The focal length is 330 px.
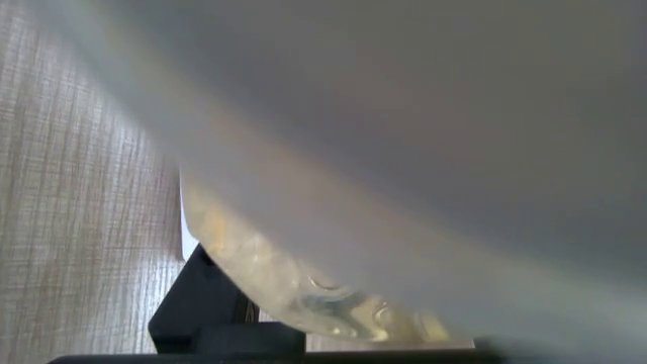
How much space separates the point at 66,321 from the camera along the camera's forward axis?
134 millimetres

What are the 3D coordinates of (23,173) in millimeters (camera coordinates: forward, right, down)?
(129, -117, -3)

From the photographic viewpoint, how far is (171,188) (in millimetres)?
166

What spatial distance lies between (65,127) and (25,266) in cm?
5.7

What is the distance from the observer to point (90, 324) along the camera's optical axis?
13.9 cm

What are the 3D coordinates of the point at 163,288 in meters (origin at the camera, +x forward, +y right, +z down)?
(0.160, -0.078, 0.053)

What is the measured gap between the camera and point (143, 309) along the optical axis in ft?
0.504

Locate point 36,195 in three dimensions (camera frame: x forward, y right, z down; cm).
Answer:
(13.0, -11.4, 0.6)

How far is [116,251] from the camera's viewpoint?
0.147m

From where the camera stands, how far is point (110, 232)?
0.147 meters

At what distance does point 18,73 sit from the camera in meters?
0.132

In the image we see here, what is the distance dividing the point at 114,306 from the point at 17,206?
5.6cm

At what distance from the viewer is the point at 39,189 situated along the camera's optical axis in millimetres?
131

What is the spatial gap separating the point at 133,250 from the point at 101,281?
0.057 feet

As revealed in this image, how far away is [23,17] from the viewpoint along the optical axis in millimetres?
135

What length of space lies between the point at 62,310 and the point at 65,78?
0.321 ft
